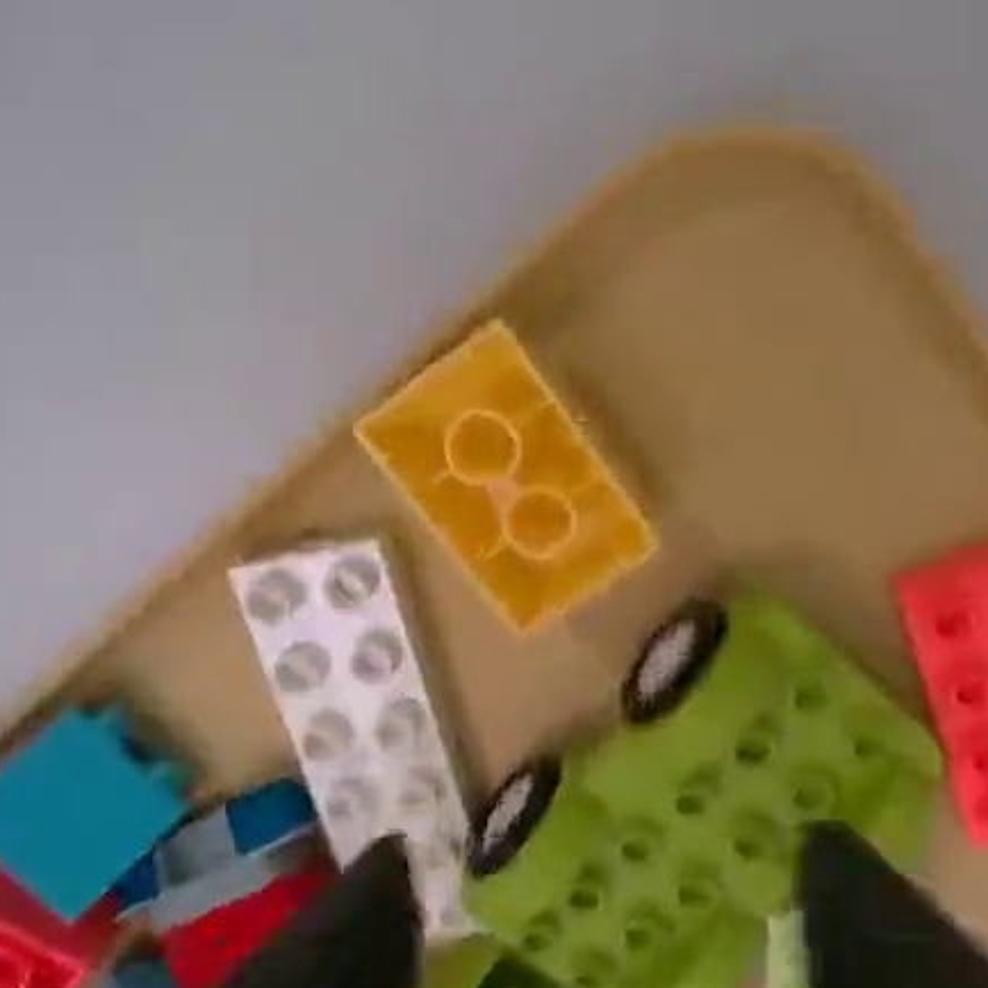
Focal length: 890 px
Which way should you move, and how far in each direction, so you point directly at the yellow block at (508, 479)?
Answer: Left: 19 mm, then up: 14 mm
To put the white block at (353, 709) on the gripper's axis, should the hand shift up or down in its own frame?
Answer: Down
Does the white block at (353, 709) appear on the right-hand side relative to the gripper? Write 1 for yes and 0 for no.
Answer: 0
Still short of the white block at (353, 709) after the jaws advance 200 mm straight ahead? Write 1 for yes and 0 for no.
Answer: 0
